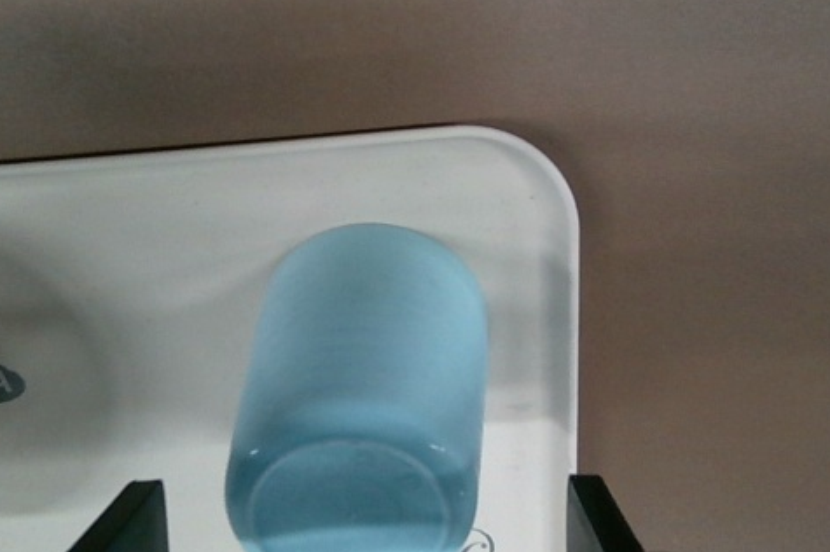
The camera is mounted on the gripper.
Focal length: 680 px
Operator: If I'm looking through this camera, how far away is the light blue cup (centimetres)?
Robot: 13.3cm
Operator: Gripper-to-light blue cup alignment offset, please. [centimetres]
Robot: 0.1cm left / 2.0cm up
